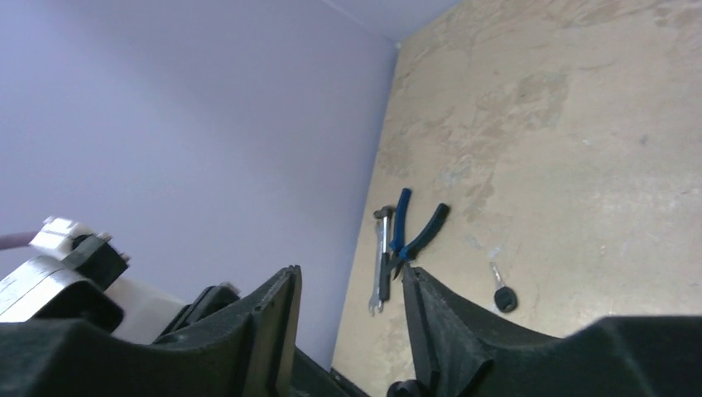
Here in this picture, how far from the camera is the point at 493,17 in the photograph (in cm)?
57.2

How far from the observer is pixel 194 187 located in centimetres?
60.7

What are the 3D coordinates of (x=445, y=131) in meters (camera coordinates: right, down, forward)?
(0.147, -0.117, 0.595)

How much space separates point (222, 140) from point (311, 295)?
0.336m

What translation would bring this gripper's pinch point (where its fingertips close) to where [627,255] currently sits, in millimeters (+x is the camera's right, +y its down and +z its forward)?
(250, 14, 180)

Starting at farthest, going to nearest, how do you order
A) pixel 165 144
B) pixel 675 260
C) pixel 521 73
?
1. pixel 165 144
2. pixel 521 73
3. pixel 675 260

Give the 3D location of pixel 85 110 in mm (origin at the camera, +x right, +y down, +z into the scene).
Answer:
(-409, -138, 534)

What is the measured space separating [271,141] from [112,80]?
0.265m

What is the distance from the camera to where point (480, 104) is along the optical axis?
1.778ft

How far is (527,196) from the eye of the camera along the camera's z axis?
430 millimetres

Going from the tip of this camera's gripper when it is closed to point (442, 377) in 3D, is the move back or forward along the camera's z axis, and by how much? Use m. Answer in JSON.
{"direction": "back", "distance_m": 0.064}

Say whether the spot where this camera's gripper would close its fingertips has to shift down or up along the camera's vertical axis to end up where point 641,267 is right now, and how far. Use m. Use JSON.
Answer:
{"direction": "down", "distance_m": 0.022}

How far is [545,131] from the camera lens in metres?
0.436

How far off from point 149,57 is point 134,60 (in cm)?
2.3

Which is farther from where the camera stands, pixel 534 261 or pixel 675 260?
pixel 534 261

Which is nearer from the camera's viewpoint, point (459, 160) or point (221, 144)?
point (459, 160)

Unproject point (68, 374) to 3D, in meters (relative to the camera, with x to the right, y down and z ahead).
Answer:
(-0.027, 0.016, 0.033)

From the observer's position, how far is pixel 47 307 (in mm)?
126

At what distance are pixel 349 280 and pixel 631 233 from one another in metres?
0.487

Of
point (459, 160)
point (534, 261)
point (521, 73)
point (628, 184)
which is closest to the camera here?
point (628, 184)

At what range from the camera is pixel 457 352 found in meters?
0.070

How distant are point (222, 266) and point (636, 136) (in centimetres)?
60.4

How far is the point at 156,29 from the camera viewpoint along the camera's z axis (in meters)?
0.590

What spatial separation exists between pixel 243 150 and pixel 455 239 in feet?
1.318

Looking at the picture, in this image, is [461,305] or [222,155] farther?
[222,155]

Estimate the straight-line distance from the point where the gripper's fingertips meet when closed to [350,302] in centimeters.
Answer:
57.0

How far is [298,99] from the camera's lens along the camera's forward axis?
71.1 cm
